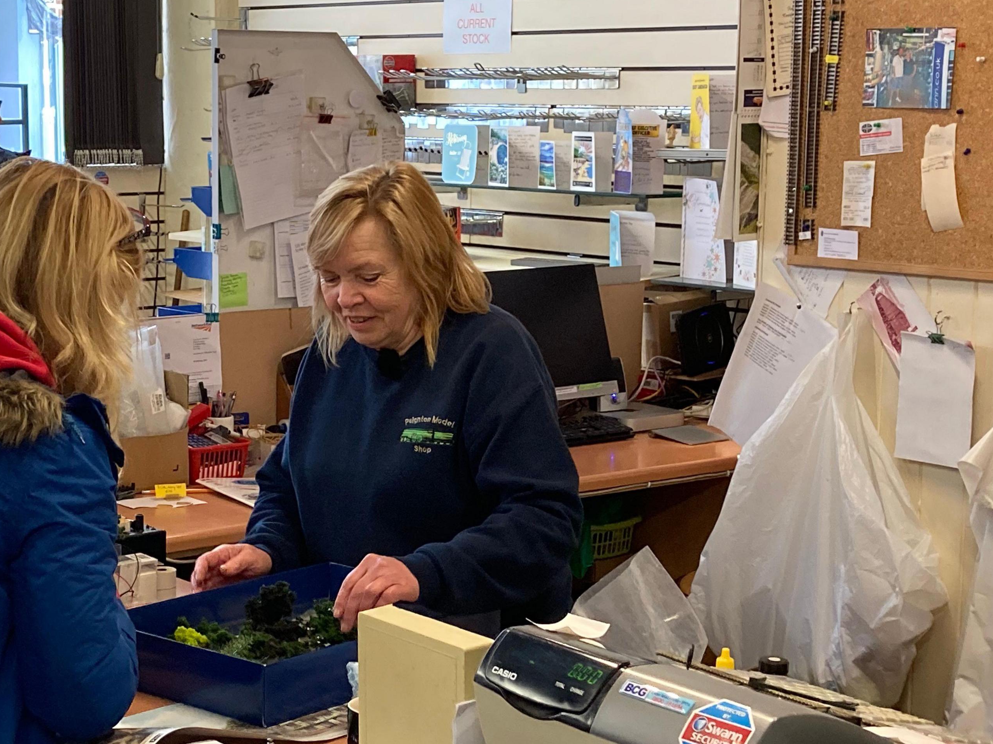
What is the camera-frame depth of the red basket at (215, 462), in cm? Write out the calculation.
Edges: (189, 462), (247, 456)
Actual size across the line of sight ≈ 14.9 cm
Apparent size = √((247 - 189)² + (462 - 456)²) = 58 px
Focal length ≈ 1440 px
Depth = focal length × actual size / apparent size = 1440 × 14.9 / 58 = 369.9 cm
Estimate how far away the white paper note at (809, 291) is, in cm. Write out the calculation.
Edges: (774, 260), (845, 275)
Actual size across the line of sight ≈ 18.0 cm
Apparent size = √((845 - 774)² + (275 - 260)²) = 73 px
Depth = focal length × actual size / apparent size = 1440 × 18.0 / 73 = 355.1 cm
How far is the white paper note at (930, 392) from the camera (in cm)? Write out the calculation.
Edges: (934, 335), (927, 463)
Actual size across the line of sight ≈ 29.4 cm
Apparent size = √((934 - 927)² + (463 - 335)²) = 128 px
Depth = focal length × actual size / apparent size = 1440 × 29.4 / 128 = 330.8 cm
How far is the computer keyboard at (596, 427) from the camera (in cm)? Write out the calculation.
Edges: (563, 436), (629, 428)
Actual size across the line of sight ≈ 18.7 cm
Apparent size = √((629 - 563)² + (436 - 428)²) = 66 px
Depth = focal length × actual size / apparent size = 1440 × 18.7 / 66 = 408.0 cm
